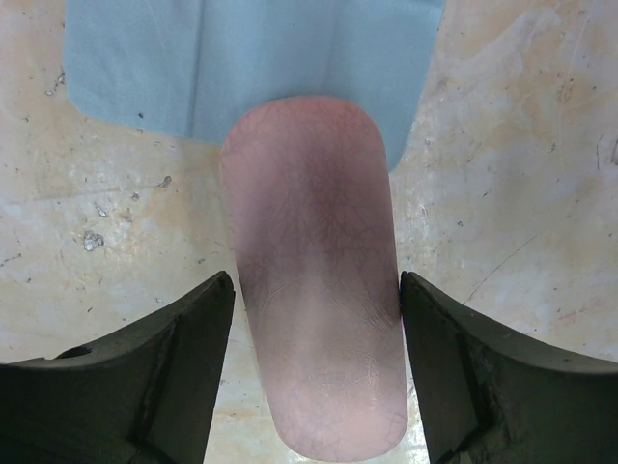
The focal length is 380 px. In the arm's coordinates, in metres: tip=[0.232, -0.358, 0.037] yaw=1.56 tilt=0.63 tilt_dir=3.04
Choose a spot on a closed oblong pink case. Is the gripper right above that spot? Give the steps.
Closed oblong pink case: pixel (314, 291)
Spot straight below the gripper: (316, 281)
Error right in the picture ≈ -0.001 m
Error up in the picture ≈ 0.000 m
Picture right, in the arm's axes = (cos(yaw), sin(yaw)) = (cos(1.56), sin(1.56)) = (0.011, 1.000)
Picture up, in the arm's axes = (-sin(yaw), cos(yaw)) = (-1.000, 0.011)
Move = error right × picture right + error up × picture up = -0.001 × (0.011, 1.000) + 0.000 × (-1.000, 0.011) = (0.000, -0.001) m
New position = tip + move = (0.232, -0.358) + (0.000, -0.001) = (0.232, -0.359) m
Distance to move = √(0.000² + (-0.001)²) = 0.001 m
Lined up (within 0.02 m)? 0.001 < 0.02, so yes
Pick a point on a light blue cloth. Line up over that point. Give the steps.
Light blue cloth: pixel (252, 68)
Spot straight below the gripper: (316, 281)
Error right in the picture ≈ -0.023 m
Error up in the picture ≈ 0.082 m
Picture right, in the arm's axes = (cos(yaw), sin(yaw)) = (cos(1.56), sin(1.56)) = (0.011, 1.000)
Picture up, in the arm's axes = (-sin(yaw), cos(yaw)) = (-1.000, 0.011)
Move = error right × picture right + error up × picture up = -0.023 × (0.011, 1.000) + 0.082 × (-1.000, 0.011) = (-0.082, -0.022) m
New position = tip + move = (0.232, -0.358) + (-0.082, -0.022) = (0.150, -0.380) m
Distance to move = √((-0.082)² + (-0.022)²) = 0.085 m
Lined up already (within 0.02 m)? 0.085 ≥ 0.02, so no
